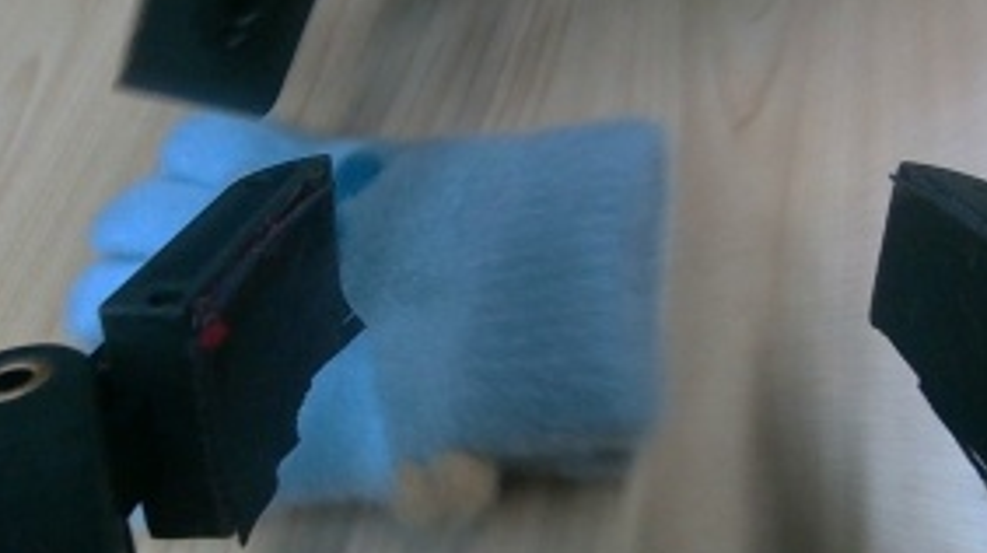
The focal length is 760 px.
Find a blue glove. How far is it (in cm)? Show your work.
Location: (498, 229)
Opposite edges: (363, 497), (369, 144)
Apparent size = sqrt((369 - 363)**2 + (497 - 144)**2) = 353 px
True size ~ 7.2 cm
Distance = focal length * true size / apparent size = 760 * 7.2 / 353 = 15.5 cm
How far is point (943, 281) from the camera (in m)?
0.08
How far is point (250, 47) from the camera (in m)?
0.12
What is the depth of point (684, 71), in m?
0.17
